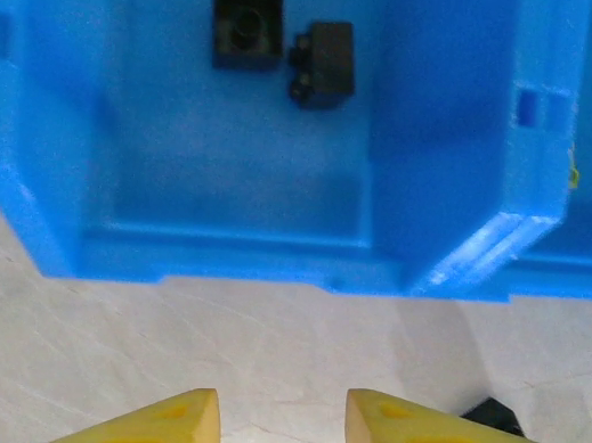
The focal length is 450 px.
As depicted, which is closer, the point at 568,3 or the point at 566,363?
the point at 568,3

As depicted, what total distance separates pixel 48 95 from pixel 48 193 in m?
0.03

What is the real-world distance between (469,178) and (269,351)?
13.6 centimetres

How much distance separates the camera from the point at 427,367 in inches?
9.88

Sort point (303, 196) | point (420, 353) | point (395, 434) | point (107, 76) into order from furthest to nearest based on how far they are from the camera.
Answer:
point (420, 353) → point (303, 196) → point (107, 76) → point (395, 434)

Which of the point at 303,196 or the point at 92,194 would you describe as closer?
the point at 92,194

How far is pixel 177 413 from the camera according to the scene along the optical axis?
7.6 centimetres

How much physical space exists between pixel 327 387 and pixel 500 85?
0.560 ft

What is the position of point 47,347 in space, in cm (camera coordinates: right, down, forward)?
(-12.1, 6.2, 20.9)

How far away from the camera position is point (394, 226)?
20.3 centimetres

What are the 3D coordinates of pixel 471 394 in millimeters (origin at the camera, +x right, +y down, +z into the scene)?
(102, 101, 257)

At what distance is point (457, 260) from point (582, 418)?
0.20 metres

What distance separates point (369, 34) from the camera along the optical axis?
0.777ft

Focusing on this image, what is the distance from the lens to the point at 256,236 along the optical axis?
222 mm

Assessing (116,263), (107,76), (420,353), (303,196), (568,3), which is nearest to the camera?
(568,3)

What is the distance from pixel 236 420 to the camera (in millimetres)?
229

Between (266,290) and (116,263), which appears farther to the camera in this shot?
(266,290)

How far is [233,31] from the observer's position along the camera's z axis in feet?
0.66

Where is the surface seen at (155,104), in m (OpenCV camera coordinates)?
(-0.067, -0.056, 0.214)

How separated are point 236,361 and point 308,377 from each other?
0.131ft

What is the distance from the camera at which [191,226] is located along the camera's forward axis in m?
0.22

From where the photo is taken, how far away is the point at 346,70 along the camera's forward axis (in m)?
0.20

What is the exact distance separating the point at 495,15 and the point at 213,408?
14.2 cm
